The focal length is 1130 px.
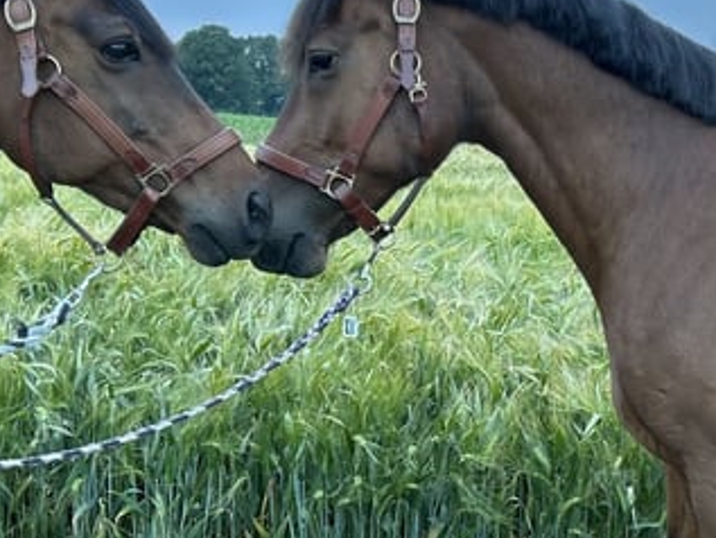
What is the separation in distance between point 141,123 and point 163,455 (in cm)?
208

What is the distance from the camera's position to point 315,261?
3.14m

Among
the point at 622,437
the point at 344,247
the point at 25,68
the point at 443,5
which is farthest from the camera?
the point at 344,247

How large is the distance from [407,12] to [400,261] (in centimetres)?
218

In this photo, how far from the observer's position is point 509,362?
447 cm

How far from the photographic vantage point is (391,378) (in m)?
4.44

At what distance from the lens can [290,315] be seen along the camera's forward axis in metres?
4.74

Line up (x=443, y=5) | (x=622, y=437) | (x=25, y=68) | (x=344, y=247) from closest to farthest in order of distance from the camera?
(x=25, y=68), (x=443, y=5), (x=622, y=437), (x=344, y=247)

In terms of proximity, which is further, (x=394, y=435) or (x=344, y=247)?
(x=344, y=247)

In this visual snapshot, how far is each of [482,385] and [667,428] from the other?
1.39 meters

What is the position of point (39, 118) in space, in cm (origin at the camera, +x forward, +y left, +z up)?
(259, 75, 36)

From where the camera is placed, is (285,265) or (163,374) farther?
(163,374)

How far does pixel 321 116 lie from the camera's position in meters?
3.10

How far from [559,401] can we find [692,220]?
4.37 ft

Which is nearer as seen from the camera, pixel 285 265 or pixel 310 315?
pixel 285 265

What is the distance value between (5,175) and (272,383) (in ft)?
6.77

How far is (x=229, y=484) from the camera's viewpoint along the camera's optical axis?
4460 millimetres

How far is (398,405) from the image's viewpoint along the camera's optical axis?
4408 millimetres

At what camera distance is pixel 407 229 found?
5.44 meters

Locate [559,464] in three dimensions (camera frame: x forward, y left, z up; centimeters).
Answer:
(431, -73, -72)

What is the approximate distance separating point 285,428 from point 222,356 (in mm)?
448

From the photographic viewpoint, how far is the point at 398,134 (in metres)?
3.09

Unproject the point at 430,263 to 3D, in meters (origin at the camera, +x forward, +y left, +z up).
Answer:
(5.17, -0.31, 0.03)
